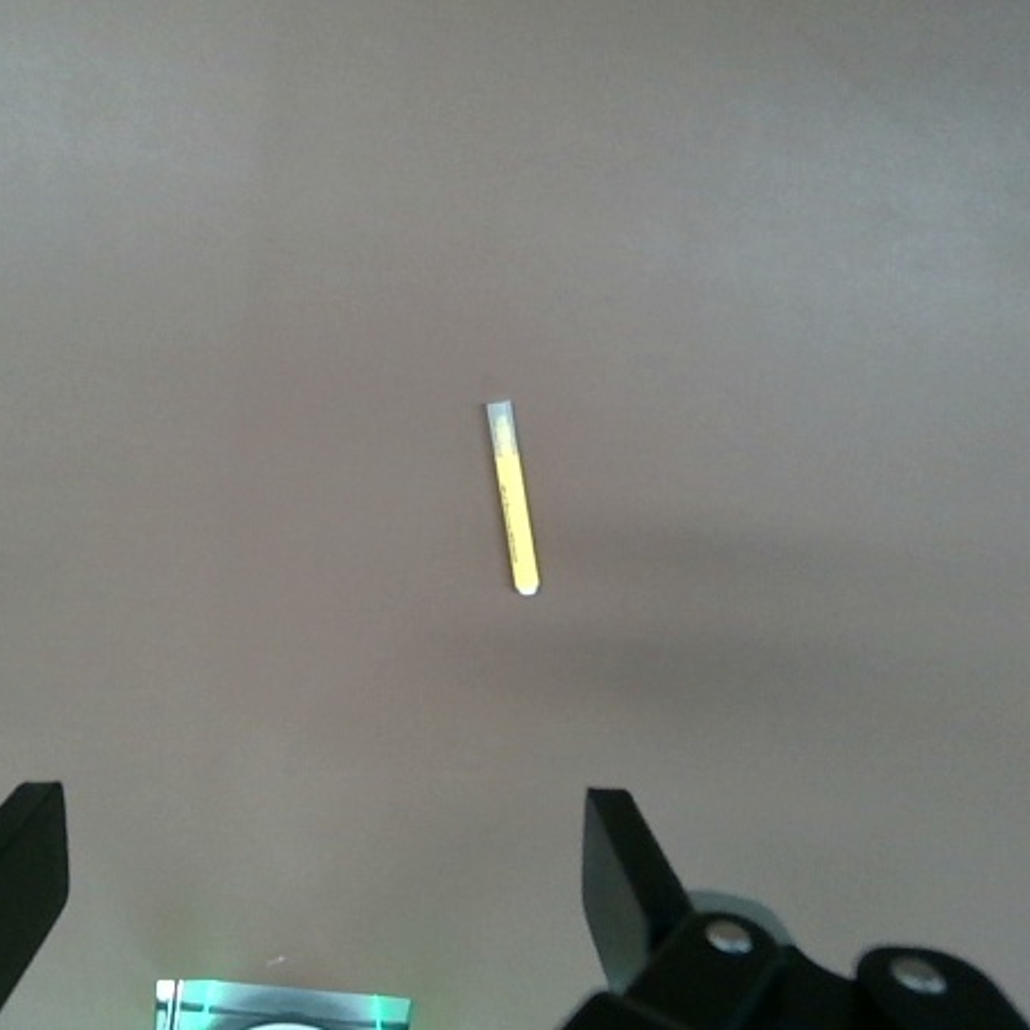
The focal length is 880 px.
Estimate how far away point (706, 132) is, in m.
0.540
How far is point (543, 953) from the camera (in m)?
0.664
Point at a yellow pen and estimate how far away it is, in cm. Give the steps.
Pixel: (516, 495)
Opposite edges: (497, 403), (528, 596)
Size in the image = √((528 - 497)² + (596 - 403)²) = 195 px
Physical size ≈ 13.3 cm
Depth = focal length × physical size / size in the image = 880 × 13.3 / 195 = 60.0 cm
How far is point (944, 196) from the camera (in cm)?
55.4
